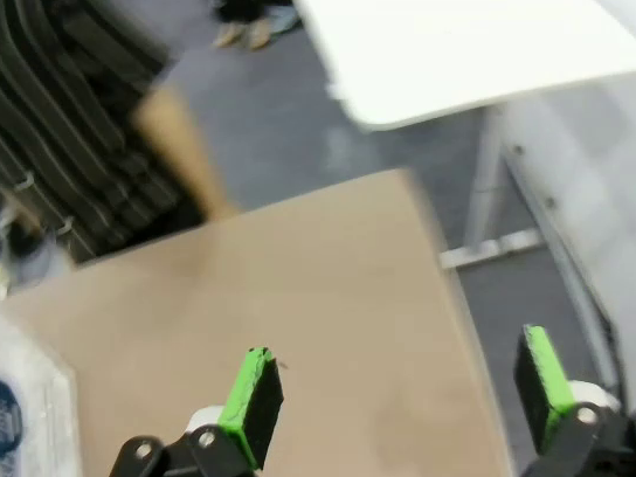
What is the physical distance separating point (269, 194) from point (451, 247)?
811mm

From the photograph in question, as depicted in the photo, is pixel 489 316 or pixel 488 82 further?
pixel 489 316

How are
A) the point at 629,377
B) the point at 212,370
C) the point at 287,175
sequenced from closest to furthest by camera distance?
1. the point at 212,370
2. the point at 629,377
3. the point at 287,175

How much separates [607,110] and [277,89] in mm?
1735

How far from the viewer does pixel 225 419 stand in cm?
9.8

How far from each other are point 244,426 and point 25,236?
2.62 m

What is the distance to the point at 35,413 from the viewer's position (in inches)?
19.18

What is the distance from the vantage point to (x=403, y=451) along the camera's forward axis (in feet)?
1.32

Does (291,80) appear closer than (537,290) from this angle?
No

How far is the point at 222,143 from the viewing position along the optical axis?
2.11 meters

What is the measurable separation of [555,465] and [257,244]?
527 mm

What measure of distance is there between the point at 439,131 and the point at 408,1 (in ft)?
4.00

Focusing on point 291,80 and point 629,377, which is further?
point 291,80

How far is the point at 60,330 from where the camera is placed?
22.29 inches

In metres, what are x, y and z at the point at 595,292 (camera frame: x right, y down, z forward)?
(1.075, 0.201, 1.400)

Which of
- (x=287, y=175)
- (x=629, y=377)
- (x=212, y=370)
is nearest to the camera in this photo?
(x=212, y=370)

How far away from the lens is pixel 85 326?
1.837ft

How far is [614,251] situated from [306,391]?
1243 millimetres

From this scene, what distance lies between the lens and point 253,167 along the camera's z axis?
197.1 cm

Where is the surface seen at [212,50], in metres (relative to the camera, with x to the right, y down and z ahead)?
(-0.724, -1.298, 2.692)

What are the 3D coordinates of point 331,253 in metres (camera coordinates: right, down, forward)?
(0.017, 0.019, 0.546)

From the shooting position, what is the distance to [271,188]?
187.8 centimetres

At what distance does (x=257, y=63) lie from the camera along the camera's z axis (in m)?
2.48
